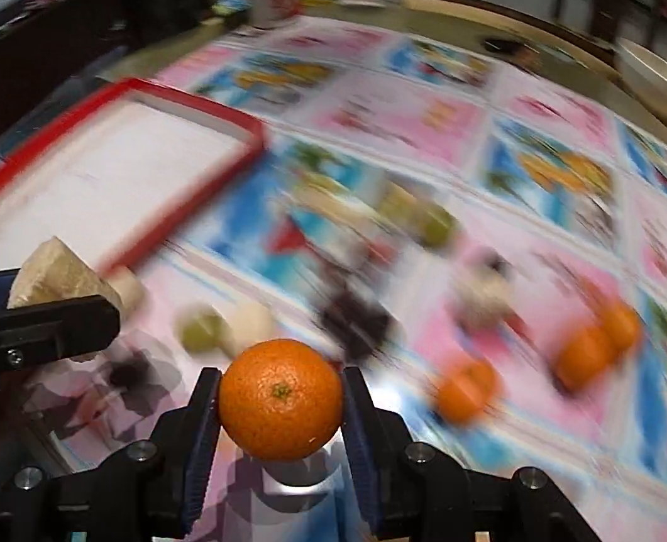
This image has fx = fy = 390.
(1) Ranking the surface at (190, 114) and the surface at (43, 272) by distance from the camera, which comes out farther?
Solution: the surface at (190, 114)
